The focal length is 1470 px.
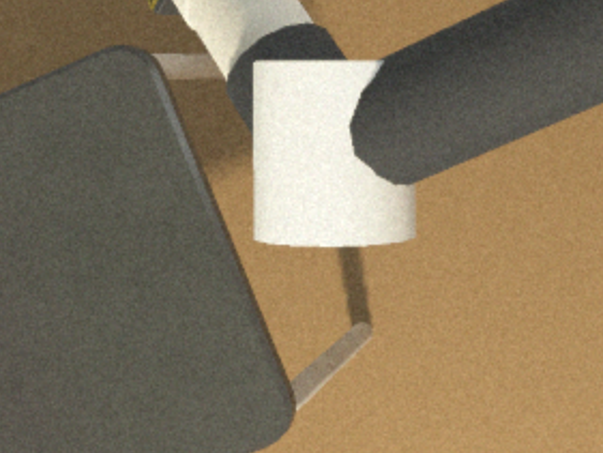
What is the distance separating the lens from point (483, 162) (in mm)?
1900

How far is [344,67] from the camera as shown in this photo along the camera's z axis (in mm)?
819

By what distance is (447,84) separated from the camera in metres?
0.791

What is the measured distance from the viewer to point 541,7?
2.511ft

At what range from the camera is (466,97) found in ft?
2.585

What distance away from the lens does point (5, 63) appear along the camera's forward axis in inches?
80.29
